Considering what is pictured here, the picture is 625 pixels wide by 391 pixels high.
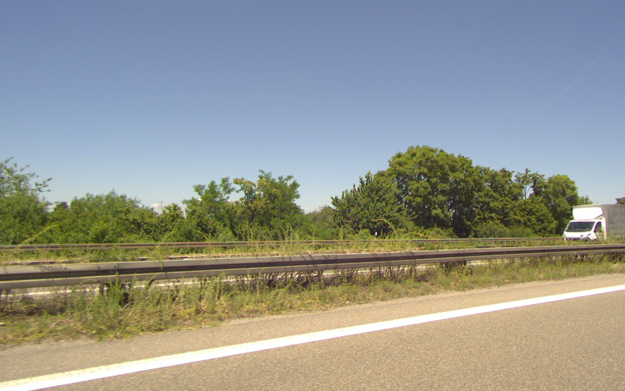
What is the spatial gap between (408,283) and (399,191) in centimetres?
3543

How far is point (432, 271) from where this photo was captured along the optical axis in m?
9.57

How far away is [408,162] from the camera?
4156 centimetres

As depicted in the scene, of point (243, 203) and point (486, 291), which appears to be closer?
point (486, 291)

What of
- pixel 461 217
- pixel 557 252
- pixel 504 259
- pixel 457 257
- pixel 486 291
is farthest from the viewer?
pixel 461 217

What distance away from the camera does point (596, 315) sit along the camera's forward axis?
5908 millimetres

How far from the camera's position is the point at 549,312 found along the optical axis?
609 cm

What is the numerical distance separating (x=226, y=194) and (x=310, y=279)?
30125 mm

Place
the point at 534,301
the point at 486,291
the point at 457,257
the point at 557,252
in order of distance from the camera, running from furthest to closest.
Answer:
1. the point at 557,252
2. the point at 457,257
3. the point at 486,291
4. the point at 534,301

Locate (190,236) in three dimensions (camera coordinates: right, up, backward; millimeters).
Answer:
(-8405, -2705, -26971)

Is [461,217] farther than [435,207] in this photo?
Yes

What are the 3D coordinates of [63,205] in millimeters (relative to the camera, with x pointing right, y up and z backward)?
(-17569, -721, -27940)

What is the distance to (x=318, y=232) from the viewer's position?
32357 millimetres

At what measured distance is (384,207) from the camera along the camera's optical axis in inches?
1458

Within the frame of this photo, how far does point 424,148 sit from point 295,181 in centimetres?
1417

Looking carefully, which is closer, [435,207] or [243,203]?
[243,203]

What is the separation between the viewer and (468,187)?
47.5 m

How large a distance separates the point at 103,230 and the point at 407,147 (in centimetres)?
3155

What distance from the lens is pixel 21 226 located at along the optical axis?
24001 mm

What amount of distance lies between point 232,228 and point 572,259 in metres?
28.6

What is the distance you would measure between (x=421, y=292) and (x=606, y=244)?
11.0 metres

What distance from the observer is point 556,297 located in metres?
7.26

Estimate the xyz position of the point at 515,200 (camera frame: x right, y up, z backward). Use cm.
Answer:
(2680, -57, -5041)
